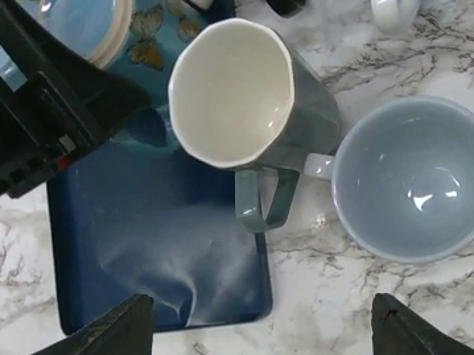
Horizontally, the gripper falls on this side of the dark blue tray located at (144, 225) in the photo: right
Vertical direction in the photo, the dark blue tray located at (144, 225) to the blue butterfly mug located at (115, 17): up.
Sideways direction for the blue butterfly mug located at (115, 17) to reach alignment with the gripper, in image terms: right.
